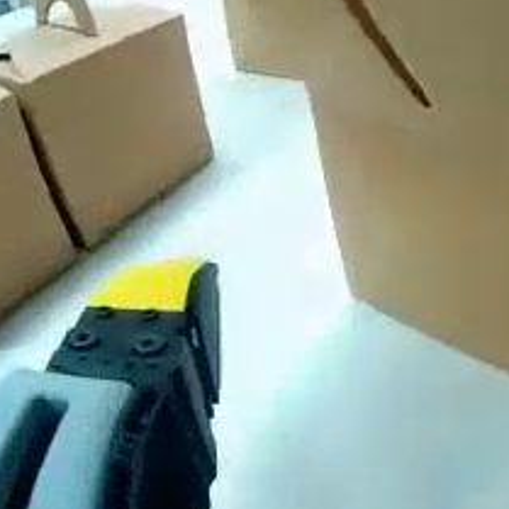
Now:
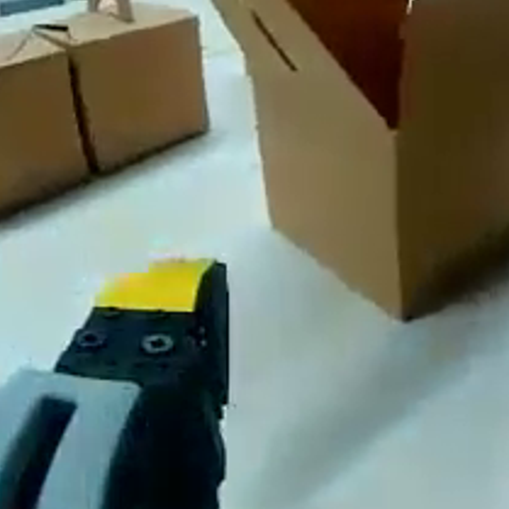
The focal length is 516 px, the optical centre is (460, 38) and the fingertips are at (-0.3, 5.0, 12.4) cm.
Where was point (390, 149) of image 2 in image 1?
out of view
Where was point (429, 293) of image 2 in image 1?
out of view
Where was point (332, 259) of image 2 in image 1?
[477, 340]
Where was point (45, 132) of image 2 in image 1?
[9, 211]
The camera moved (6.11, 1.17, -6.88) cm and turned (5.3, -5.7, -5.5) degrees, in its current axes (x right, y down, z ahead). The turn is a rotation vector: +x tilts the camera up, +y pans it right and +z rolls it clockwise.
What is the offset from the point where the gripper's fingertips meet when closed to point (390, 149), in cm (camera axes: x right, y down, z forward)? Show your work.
Match in image 1: out of view, so can't triangulate
Depth ~ 15.1 cm
Right of the camera = (x - centre x) * depth / focal length = (390 - 460) * 15.1 / 516 = -2.0 cm
Down from the camera = (y - centre y) * depth / focal length = (149 - 38) * 15.1 / 516 = 3.2 cm
From the fingertips = (right, down, depth) - fingertips = (-2.0, 3.2, 15.1) - (-0.3, 5.0, 12.4) = (-1.7, -1.8, 2.7) cm
Would the fingertips close on that exact spot? no
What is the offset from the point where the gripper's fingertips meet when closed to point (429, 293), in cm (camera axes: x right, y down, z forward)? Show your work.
Match in image 1: out of view, so can't triangulate
Depth ~ 18.3 cm
Right of the camera ~ -1.2 cm
Down from the camera ~ 9.9 cm
From the fingertips = (right, down, depth) - fingertips = (-1.2, 9.9, 18.3) - (-0.3, 5.0, 12.4) = (-0.9, 4.9, 5.9) cm
Would the fingertips close on that exact spot? no
